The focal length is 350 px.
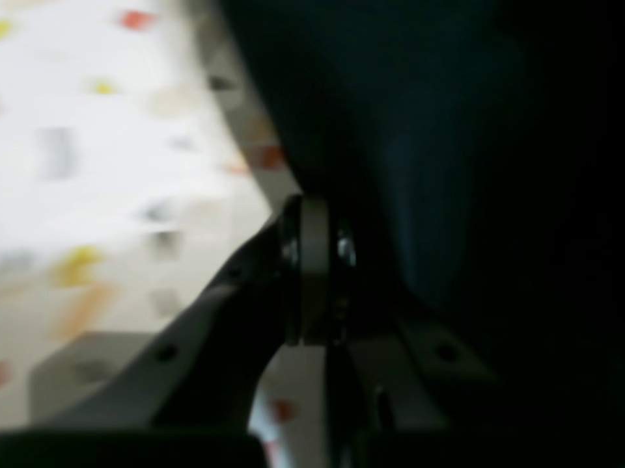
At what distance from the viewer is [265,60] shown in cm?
11.3

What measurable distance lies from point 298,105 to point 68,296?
0.09m

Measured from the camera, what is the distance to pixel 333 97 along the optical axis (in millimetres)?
116

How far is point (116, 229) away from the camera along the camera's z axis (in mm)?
102

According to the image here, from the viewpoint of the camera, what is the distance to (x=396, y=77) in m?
0.13

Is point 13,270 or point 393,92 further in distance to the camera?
point 393,92

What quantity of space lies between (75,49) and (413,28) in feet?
0.35

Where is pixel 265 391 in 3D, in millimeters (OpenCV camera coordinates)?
(-15, 51, 113)

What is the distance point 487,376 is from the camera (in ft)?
0.20

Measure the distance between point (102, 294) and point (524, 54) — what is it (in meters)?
0.17

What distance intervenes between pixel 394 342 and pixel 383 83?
0.300 ft

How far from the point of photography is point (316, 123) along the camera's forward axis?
0.12 meters

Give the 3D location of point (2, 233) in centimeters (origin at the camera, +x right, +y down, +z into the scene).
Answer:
(-8.3, 0.0, 9.4)

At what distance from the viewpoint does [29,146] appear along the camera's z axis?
96 mm

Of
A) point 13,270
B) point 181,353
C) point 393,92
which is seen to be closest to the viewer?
point 181,353

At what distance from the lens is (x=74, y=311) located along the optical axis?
98mm

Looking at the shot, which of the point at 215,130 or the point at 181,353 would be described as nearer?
the point at 181,353

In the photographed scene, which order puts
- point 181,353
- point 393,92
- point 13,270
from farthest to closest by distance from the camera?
point 393,92
point 13,270
point 181,353

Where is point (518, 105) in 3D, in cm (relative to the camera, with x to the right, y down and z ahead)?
(8.1, -5.1, 13.9)

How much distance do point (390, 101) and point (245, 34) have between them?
5.2cm

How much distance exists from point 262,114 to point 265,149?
0.037 feet

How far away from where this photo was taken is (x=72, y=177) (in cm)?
9.9
